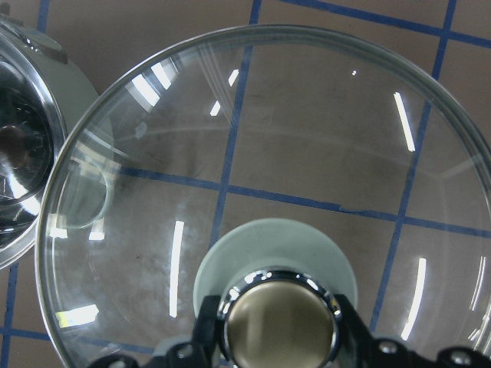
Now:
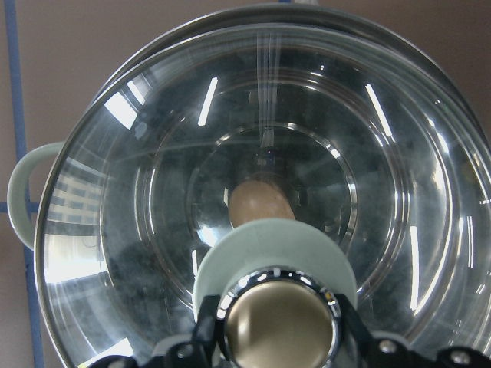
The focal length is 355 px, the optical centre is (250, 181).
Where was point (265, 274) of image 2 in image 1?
moved
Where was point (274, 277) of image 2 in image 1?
moved
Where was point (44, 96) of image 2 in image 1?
out of view
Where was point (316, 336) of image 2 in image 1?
moved
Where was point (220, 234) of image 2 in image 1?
out of view
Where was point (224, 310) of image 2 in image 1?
moved
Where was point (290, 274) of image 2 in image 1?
moved
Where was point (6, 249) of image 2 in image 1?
out of view
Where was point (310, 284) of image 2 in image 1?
moved
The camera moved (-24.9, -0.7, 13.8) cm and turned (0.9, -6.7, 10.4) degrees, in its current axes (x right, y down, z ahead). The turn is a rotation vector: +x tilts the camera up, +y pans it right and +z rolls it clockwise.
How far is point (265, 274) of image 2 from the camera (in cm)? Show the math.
In image 1: it moved, so can't triangulate
Depth by eye: about 13.5 cm
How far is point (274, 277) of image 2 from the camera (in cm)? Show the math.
In image 1: it moved, so can't triangulate
Depth by eye: about 13.4 cm
